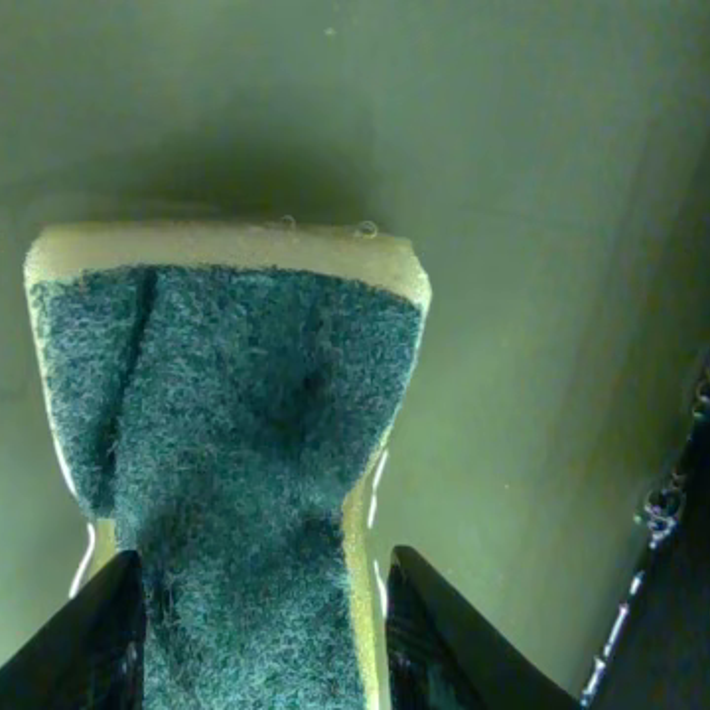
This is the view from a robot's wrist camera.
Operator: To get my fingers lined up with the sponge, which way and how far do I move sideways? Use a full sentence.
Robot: Seen from the wrist camera, the sponge is offset from the fingertips by 0.5 centimetres to the left.
